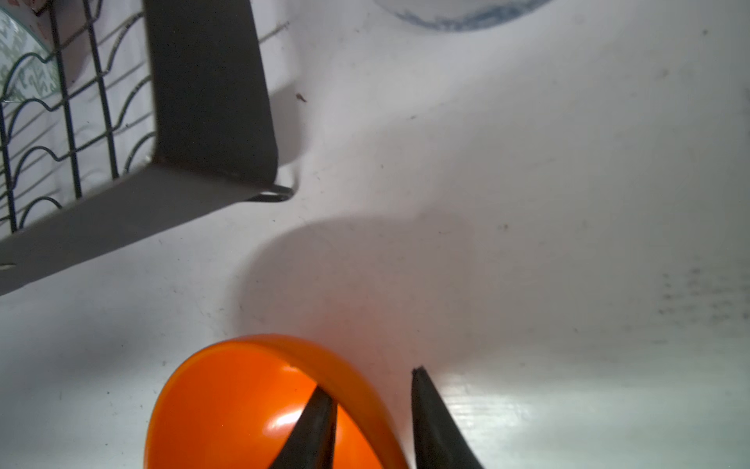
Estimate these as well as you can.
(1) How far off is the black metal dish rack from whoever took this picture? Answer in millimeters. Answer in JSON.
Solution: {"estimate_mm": 92}
